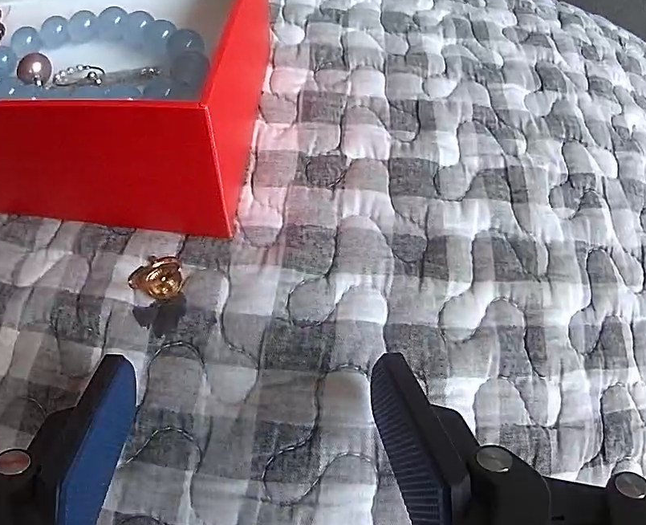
- Camera-to-point x=383, y=185 range? Use a full sentence.
- The image puts point x=383, y=185 at a depth of 167 mm.
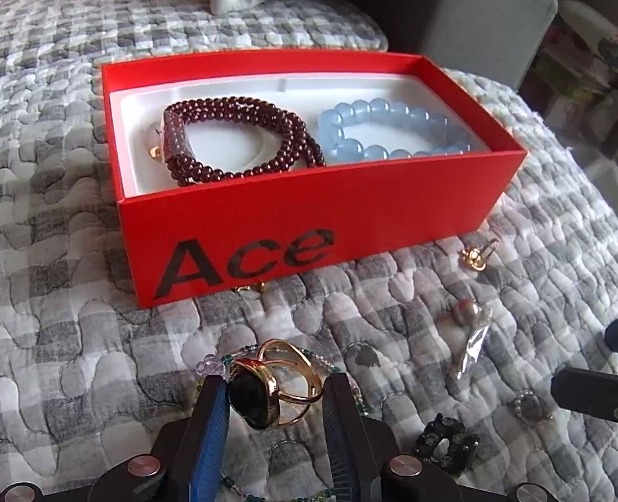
- Camera-to-point x=449, y=488 range? Use a full sentence.
- The image puts point x=449, y=488 at a depth of 67 mm.
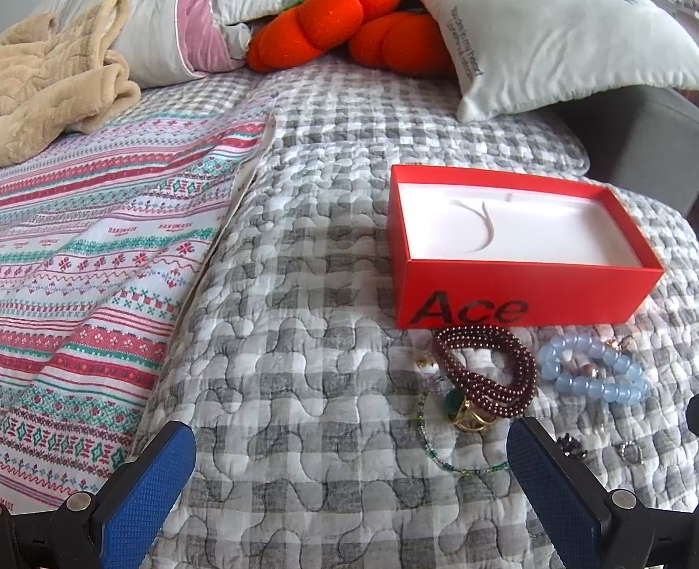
- Camera-to-point x=52, y=438 range? Use a full sentence.
- The image puts point x=52, y=438 at a depth of 199 mm.
